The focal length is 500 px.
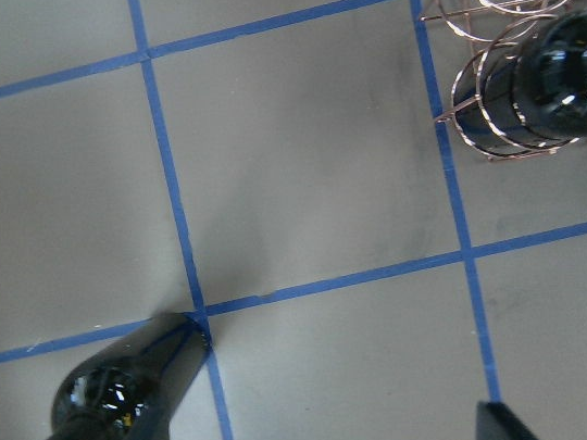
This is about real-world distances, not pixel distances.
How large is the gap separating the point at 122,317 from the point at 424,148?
1.028 feet

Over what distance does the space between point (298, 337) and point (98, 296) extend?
188 mm

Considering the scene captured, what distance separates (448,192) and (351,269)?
109 millimetres

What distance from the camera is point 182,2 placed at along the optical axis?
0.447 metres

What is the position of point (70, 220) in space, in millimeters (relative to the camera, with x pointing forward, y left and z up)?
(457, 205, 0)

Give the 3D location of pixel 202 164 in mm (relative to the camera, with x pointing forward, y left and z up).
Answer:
(452, 82, 50)

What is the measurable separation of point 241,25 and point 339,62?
0.304ft

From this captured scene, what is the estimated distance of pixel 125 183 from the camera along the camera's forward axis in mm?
454

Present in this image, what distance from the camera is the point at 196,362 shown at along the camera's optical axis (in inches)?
16.02

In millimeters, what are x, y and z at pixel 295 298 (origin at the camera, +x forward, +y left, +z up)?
(453, -1, -71)

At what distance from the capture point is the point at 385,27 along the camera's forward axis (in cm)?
44.3

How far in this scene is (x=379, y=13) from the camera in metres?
0.442

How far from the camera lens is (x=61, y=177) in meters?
0.456

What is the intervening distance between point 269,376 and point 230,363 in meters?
0.037

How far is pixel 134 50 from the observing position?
0.450 m

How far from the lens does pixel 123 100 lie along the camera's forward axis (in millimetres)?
452

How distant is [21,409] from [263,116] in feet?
1.165

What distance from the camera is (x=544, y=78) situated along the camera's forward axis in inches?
11.07
